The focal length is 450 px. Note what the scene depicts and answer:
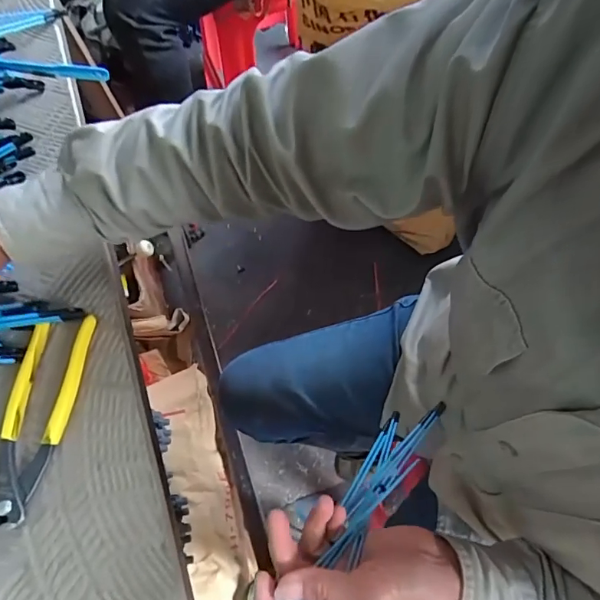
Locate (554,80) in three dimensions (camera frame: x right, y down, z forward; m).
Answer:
(0.114, -0.098, 0.204)

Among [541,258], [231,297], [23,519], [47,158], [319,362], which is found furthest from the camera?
[231,297]

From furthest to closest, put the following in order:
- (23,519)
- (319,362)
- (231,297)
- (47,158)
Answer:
(231,297) > (319,362) > (47,158) > (23,519)

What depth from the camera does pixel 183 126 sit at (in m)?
0.328

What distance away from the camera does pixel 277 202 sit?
358 millimetres

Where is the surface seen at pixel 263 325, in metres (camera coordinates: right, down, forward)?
(-0.092, 0.065, 1.148)

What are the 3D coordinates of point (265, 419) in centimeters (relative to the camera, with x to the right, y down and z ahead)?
(-4.6, 16.1, 60.5)

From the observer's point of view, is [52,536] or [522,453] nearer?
[522,453]

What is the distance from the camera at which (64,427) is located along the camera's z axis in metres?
0.359

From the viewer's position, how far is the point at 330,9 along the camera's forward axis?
2.501 feet

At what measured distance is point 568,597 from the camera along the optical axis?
27.7 cm

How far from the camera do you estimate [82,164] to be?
0.315 metres

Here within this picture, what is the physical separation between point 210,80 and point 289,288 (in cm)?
64.9

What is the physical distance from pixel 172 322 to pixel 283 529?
0.808 meters

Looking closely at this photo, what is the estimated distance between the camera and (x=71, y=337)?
0.396 meters

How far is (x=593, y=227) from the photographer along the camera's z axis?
0.194 metres

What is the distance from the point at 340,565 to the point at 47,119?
1.667 ft

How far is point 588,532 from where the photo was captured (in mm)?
230

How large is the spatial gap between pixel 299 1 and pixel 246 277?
0.633 meters

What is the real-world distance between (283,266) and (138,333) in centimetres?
41.5

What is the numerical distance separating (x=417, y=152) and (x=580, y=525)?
22.5 cm

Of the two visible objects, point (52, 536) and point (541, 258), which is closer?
point (541, 258)

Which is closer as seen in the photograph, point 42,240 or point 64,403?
point 42,240
